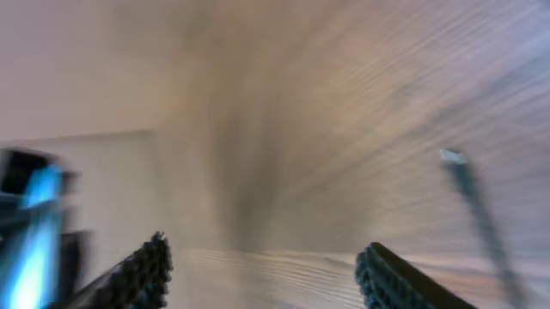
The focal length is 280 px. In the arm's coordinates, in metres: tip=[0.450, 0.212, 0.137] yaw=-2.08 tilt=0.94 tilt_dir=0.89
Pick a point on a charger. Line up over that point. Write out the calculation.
Charger: at (455, 159)
Going straight down, the gripper lands at: (456, 169)
Error right in the image: about -0.001 m
Error up in the image: about 0.006 m
Image right, in the arm's axes = (cos(yaw), sin(yaw)) = (cos(-2.08), sin(-2.08)) = (-0.487, -0.873)
Image up, in the arm's axes = (-sin(yaw), cos(yaw)) = (0.873, -0.487)
Move = error right * image right + error up * image up = -0.001 * (-0.487, -0.873) + 0.006 * (0.873, -0.487) = (0.006, -0.002) m
Goal = tip + move = (0.450, 0.212) + (0.006, -0.002) = (0.456, 0.210) m
Length of the move = sqrt(0.006^2 + (-0.002)^2) = 0.006 m
Already lined up (within 0.02 m)? 0.006 < 0.02, so yes
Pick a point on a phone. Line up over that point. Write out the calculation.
Phone: at (34, 240)
Going straight down, the gripper lands at: (456, 169)
Error right in the image: about -0.135 m
Error up in the image: about -0.037 m
Image right, in the arm's axes = (cos(yaw), sin(yaw)) = (cos(-2.08), sin(-2.08)) = (-0.487, -0.873)
Image up, in the arm's axes = (-sin(yaw), cos(yaw)) = (0.873, -0.487)
Move = error right * image right + error up * image up = -0.135 * (-0.487, -0.873) + (-0.037) * (0.873, -0.487) = (0.033, 0.136) m
Goal = tip + move = (0.450, 0.212) + (0.033, 0.136) = (0.483, 0.348) m
Length of the move = sqrt(0.033^2 + 0.136^2) = 0.140 m
Already lined up (within 0.02 m)? 0.140 >= 0.02, so no
